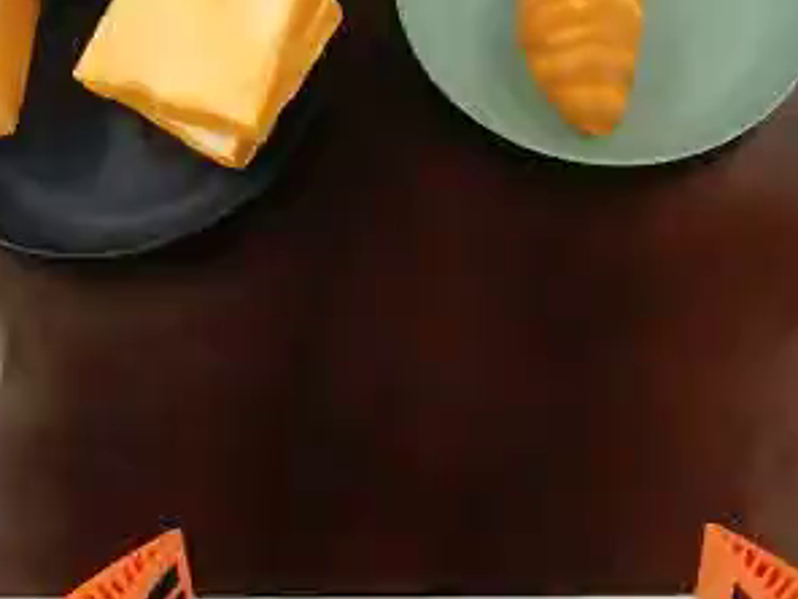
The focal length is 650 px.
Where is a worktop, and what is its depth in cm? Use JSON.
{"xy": [365, 365], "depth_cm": 35.3}
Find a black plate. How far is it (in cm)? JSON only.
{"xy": [95, 209], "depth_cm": 36.6}
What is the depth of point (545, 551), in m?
0.335
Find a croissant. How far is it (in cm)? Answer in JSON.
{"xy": [578, 17], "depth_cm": 34.3}
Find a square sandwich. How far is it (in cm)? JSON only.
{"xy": [208, 33], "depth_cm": 33.8}
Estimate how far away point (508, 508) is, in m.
0.339
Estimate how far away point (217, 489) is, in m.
0.342
